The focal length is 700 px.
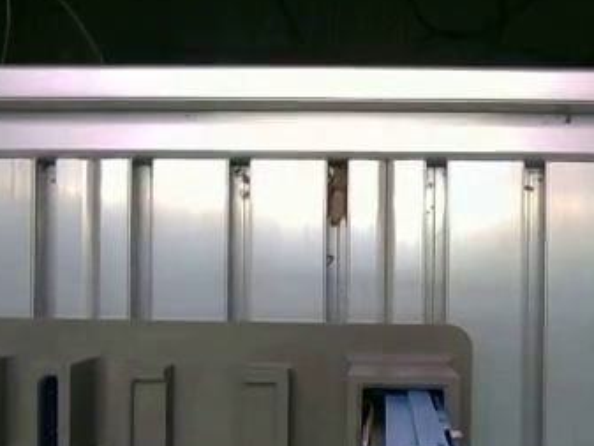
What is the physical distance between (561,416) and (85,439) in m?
0.188

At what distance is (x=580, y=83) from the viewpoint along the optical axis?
0.277m

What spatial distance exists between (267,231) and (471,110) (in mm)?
97

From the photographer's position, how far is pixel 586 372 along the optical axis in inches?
10.59

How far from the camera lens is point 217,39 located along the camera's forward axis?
1190 millimetres

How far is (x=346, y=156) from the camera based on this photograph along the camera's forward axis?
289 mm

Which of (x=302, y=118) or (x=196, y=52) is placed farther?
(x=196, y=52)

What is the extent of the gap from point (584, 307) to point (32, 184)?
231mm

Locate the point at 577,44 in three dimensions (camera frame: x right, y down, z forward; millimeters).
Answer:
(452, -288, 1108)

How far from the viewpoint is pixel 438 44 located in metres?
1.138

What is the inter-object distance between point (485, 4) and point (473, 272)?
95.9cm

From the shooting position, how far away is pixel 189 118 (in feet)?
0.976

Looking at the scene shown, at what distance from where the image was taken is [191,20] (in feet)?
3.927

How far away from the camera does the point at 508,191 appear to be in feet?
0.915

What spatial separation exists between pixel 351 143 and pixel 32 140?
13.1 cm

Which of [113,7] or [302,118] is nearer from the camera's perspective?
[302,118]

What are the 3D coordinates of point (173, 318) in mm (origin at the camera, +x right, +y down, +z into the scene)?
(-50, 39, 291)

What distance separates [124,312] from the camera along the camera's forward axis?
29.2cm

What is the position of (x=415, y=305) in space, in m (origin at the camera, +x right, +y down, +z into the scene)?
(0.048, 0.034, 0.280)

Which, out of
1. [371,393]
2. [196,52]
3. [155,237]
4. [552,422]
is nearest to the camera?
[371,393]

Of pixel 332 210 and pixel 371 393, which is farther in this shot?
pixel 332 210

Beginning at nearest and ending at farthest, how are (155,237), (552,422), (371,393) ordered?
(371,393), (552,422), (155,237)

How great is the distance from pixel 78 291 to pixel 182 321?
4.8 centimetres
